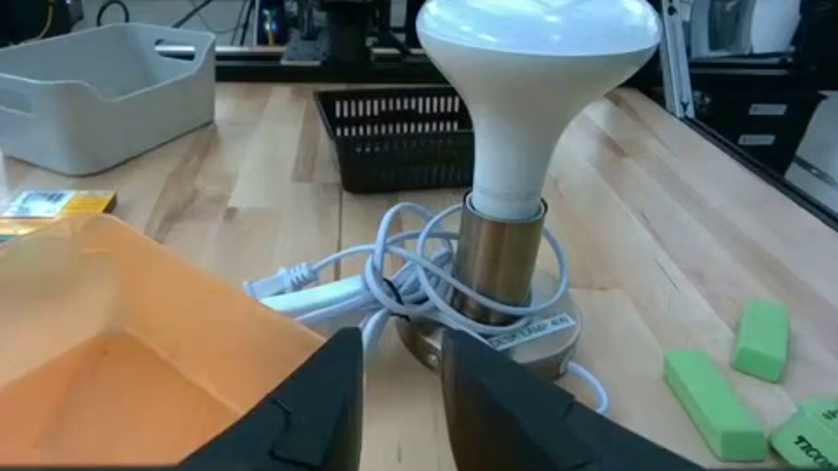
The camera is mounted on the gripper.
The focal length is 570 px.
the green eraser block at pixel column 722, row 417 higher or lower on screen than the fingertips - lower
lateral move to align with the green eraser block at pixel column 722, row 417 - 0.166 meters to the right
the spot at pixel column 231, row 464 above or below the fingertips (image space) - below
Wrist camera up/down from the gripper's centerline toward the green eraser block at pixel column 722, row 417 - down
